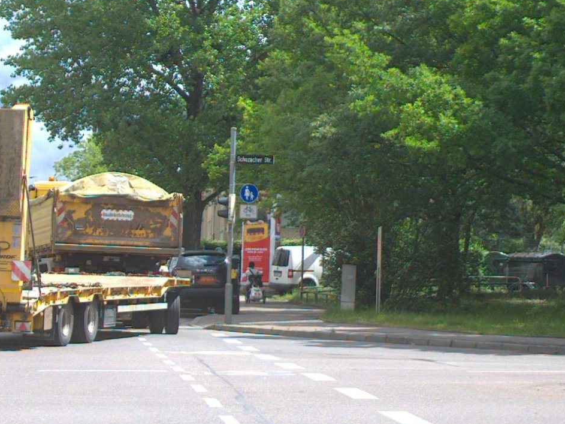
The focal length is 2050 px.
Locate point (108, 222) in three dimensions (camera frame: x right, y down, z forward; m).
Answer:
(-3.40, 0.19, 39.89)

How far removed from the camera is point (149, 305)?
3448 centimetres

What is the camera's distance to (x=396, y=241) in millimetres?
45857

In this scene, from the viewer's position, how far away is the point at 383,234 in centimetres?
4787

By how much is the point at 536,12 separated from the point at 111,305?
14.5 metres

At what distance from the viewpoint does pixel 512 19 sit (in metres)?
43.6

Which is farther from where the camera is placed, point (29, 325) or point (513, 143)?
point (513, 143)

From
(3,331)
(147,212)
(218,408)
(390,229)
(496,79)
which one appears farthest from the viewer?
(390,229)

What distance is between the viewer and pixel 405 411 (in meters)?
18.4

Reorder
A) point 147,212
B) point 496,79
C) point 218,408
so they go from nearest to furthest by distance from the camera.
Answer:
1. point 218,408
2. point 147,212
3. point 496,79

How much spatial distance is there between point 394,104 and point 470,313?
4685mm

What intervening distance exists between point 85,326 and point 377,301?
55.4ft

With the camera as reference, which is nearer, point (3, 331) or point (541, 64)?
point (3, 331)

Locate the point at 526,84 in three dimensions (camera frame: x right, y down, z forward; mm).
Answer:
(4895, -2547, 41500)

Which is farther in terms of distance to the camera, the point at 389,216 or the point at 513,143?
the point at 389,216

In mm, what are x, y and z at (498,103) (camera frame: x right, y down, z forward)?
(4339, -2155, 41458)

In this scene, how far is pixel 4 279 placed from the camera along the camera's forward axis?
95.0ft

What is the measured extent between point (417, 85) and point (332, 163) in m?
4.81

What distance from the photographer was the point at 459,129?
41.2 meters

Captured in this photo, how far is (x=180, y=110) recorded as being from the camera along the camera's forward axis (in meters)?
79.9

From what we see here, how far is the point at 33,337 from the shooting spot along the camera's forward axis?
99.8 feet

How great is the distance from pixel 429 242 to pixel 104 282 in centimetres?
1331

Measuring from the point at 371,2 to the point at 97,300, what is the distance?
778 inches
